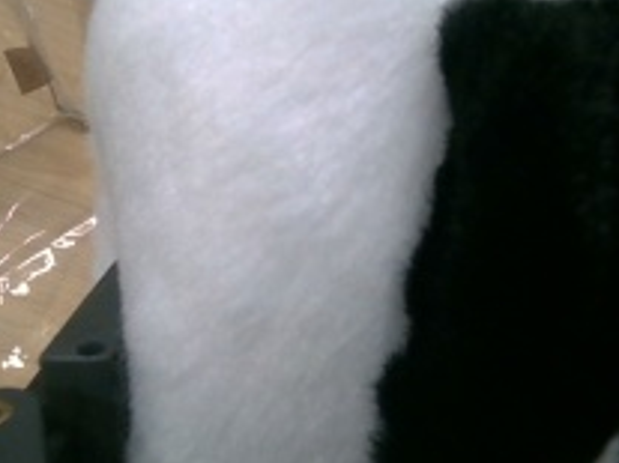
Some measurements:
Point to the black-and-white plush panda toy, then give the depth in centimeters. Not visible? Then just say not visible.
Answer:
column 345, row 249, 6.2 centimeters
